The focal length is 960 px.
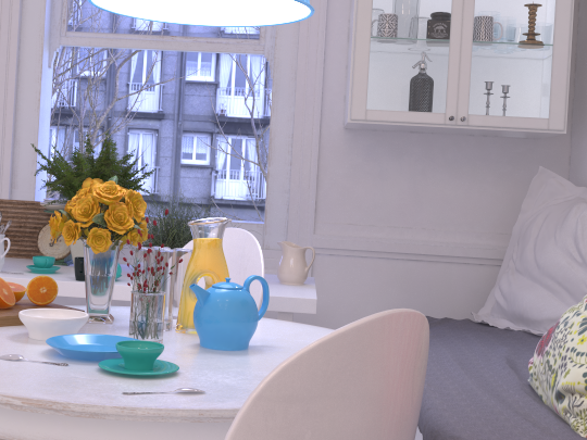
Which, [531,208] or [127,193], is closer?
[127,193]

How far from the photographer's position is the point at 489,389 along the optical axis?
255 centimetres

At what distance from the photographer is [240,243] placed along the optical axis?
2.85 m

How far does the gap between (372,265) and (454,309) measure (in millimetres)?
389

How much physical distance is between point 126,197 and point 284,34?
2.12m

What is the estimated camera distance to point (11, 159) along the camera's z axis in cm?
416

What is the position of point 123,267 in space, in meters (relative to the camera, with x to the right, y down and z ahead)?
(-0.67, 0.19, 3.74)

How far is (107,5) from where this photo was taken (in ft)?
8.10

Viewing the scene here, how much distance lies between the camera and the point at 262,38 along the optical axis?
4.26 metres

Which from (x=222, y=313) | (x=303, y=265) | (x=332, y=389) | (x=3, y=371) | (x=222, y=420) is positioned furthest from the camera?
(x=303, y=265)

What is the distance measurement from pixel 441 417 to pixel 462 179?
2.04m

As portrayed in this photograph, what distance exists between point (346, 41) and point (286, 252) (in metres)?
1.09

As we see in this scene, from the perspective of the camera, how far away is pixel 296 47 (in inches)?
164

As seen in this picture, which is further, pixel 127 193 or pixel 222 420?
pixel 127 193

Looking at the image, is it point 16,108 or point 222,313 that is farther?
point 16,108

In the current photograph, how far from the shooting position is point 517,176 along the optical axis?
13.5 feet

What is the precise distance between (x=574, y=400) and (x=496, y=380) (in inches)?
20.8

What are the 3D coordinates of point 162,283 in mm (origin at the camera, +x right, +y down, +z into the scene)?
(-301, 144, 2200)

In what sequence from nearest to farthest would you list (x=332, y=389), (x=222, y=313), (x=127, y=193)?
1. (x=332, y=389)
2. (x=222, y=313)
3. (x=127, y=193)

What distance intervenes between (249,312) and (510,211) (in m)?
2.35

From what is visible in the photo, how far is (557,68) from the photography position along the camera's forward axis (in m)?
3.72

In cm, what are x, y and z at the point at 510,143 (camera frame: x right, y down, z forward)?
(90, -32, 412)

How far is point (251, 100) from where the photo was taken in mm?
7462
